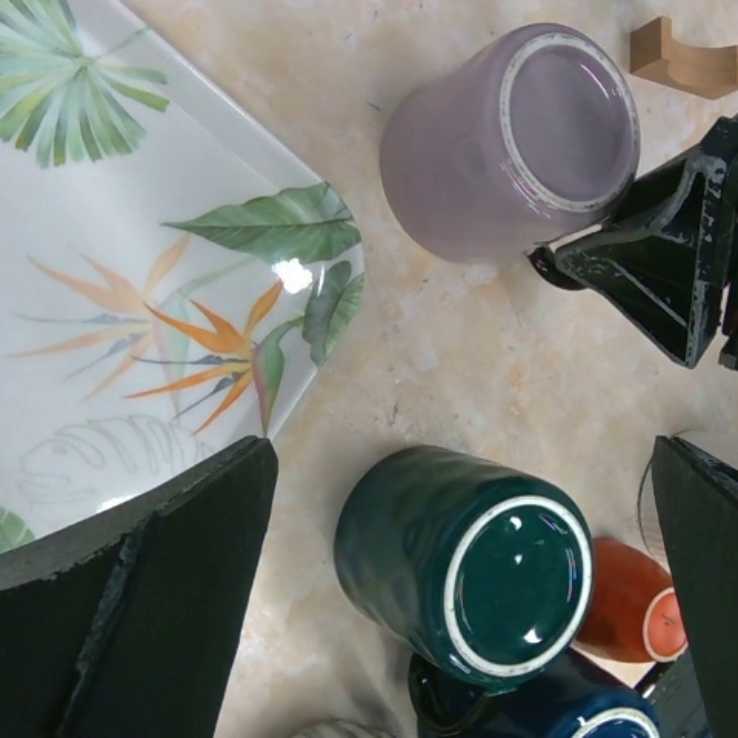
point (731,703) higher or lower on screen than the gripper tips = lower
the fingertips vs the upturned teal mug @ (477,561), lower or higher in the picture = higher
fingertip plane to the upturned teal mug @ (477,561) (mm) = 23
